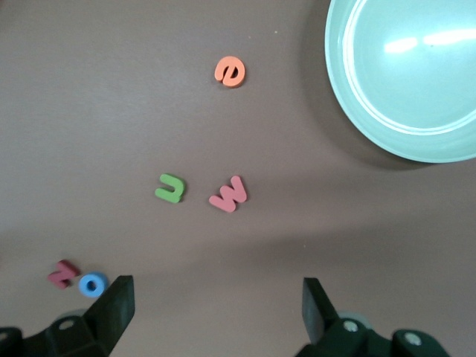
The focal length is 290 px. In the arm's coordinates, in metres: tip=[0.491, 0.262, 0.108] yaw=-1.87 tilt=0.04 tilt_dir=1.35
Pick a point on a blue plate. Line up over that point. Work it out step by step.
Blue plate: at (400, 57)
Where the gripper would land: (232, 226)
Offset right in the picture: about 0.149 m
Offset up in the picture: about 0.153 m
Picture right, in the arm's axes = (cos(yaw), sin(yaw)) = (cos(-1.87), sin(-1.87)) = (-0.295, -0.956)
Picture up, in the arm's axes = (-sin(yaw), cos(yaw)) = (0.956, -0.295)
Move = offset right * picture right + offset up * picture up = 0.149 * (-0.295, -0.956) + 0.153 * (0.956, -0.295) = (0.102, -0.188) m
Target = tip + move = (0.491, 0.262) + (0.102, -0.188) = (0.593, 0.074) m
Distance to move = sqrt(0.102^2 + (-0.188)^2) = 0.214 m
Lined up before moving (within 0.02 m)? 0.214 >= 0.02, so no
